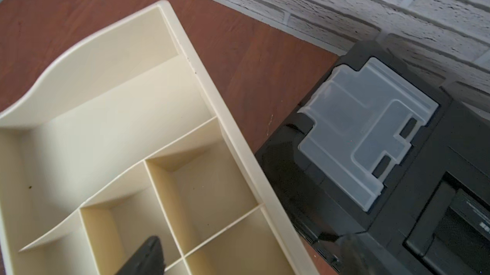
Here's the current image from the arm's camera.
With respect to the fingers, the black plastic toolbox near (477, 195) is located on the right.
As far as I can tell, the black plastic toolbox near (477, 195) is 23cm from the camera.
